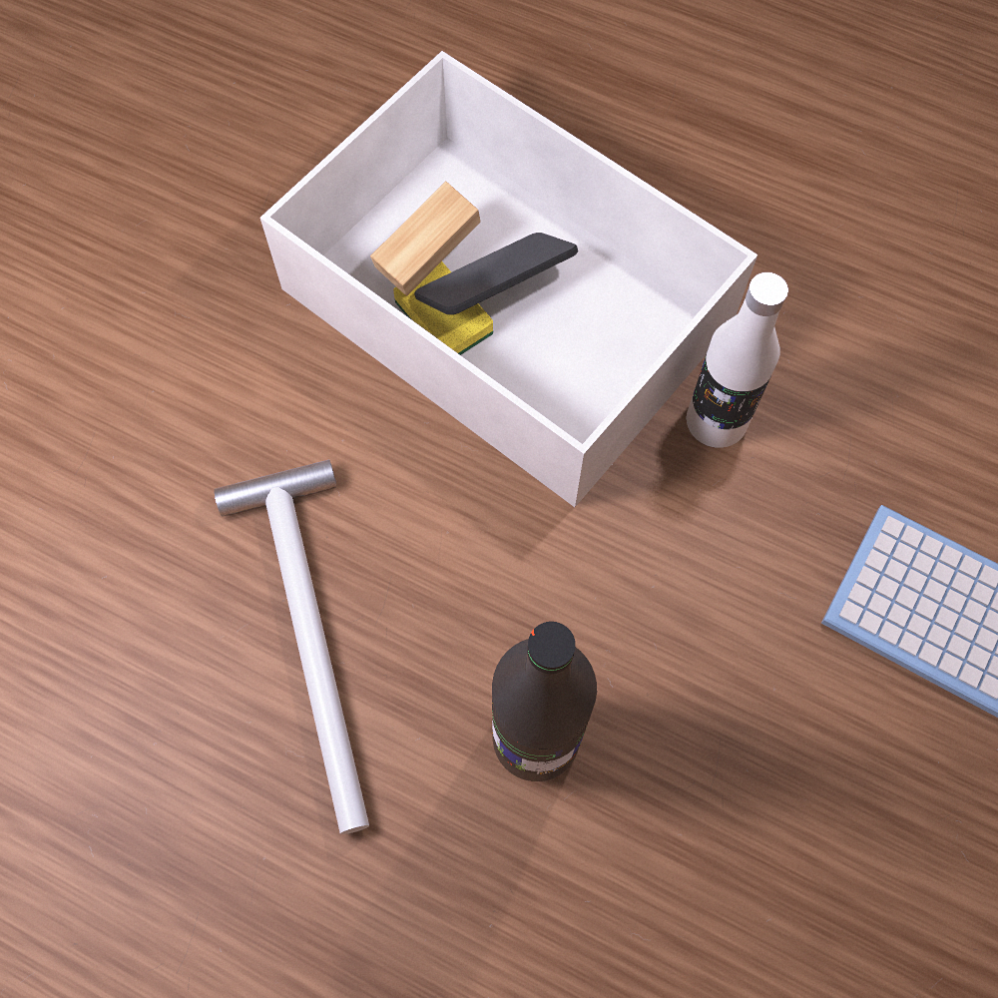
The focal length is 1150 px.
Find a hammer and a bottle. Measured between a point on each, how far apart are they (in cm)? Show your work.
Hammer: pixel (306, 622), depth ≈ 101.8 cm
Bottle: pixel (542, 703), depth ≈ 78.9 cm
Gap across the image ≈ 20.2 cm
Depth gap = 101.8 − 78.9 = 22.9 cm
Total distance = √(gap across the image² + depth gap²) = √(20.2² + 22.9²) = 30.5 cm
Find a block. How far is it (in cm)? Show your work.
Position in the image: (426, 238)
Opposite edges: (387, 277), (465, 198)
Size in pixels = √((465 − 387)² + (277 − 198)²) = 111 px
Actual size ≈ 10.9 cm
Depth = focal length × actual size ÷ size in pixels = 1150 × 10.9 ÷ 111 = 112.9 cm
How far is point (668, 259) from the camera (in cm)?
114.6
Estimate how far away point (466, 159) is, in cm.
124.1
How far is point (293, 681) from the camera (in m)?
1.02
